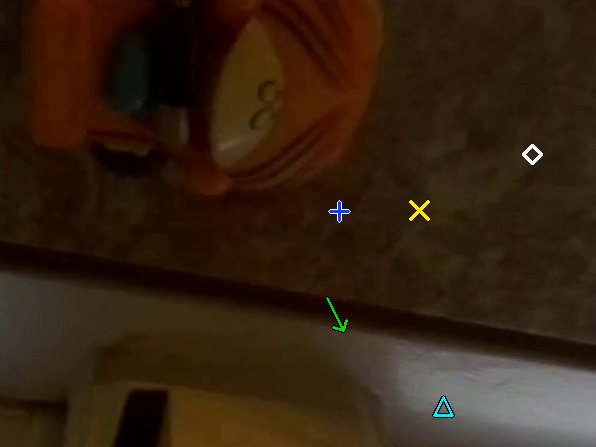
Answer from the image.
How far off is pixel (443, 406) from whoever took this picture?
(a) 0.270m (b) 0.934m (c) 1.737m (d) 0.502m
d
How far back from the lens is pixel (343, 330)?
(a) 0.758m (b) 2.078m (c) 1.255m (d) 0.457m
d
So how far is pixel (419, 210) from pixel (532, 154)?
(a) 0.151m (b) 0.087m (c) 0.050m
c
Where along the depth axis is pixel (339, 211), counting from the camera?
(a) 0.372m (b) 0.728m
a
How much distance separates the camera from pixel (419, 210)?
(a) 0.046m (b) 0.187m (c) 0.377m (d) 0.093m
c
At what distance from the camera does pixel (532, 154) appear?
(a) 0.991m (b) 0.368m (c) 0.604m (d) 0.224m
b
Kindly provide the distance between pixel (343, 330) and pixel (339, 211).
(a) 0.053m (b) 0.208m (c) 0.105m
c
